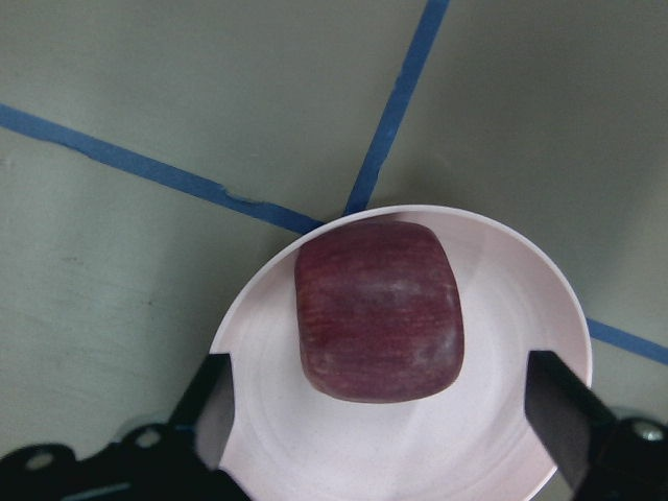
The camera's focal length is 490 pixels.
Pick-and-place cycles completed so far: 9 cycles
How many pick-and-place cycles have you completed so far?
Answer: 9 cycles
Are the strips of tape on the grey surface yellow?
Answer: No, the strips on the grey surface are blue.
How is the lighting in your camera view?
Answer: The lighting is rather dim, though the main objects are still clear to see.
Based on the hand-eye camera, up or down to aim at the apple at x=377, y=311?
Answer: As shown by the wrist cam, the gripper reaches the apple at x=377, y=311 in aim by moving up.
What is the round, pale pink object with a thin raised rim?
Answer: It looks like a shallow plate or dish.
